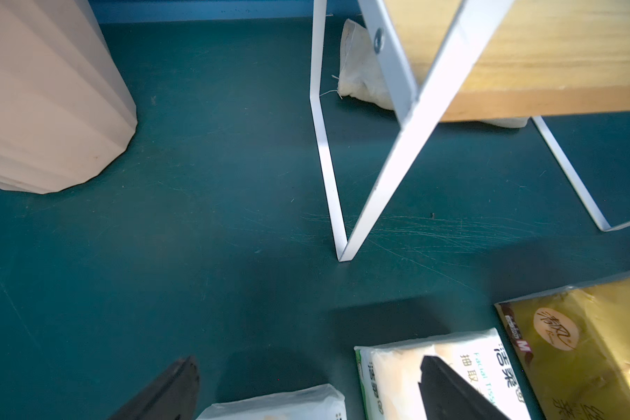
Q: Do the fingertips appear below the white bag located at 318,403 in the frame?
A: no
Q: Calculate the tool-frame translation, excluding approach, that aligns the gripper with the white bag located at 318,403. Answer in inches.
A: 0.2 inches right, 2.7 inches down
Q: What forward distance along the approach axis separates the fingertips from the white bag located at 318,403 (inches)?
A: 0.7 inches
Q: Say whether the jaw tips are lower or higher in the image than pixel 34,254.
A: lower
